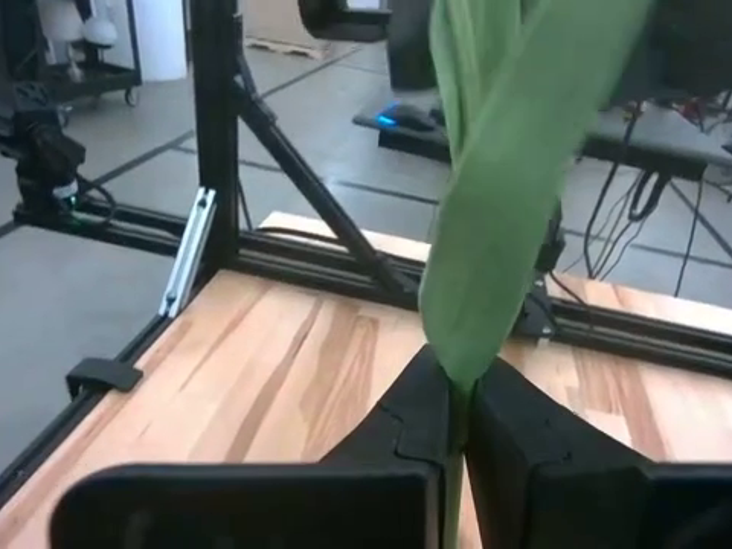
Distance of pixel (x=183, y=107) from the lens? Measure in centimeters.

369.3 centimeters

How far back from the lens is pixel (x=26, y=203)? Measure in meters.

0.658 meters

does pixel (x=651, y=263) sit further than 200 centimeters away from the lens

yes

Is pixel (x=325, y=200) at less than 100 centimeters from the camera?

yes

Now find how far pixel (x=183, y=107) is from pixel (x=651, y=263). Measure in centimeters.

330.3 centimeters

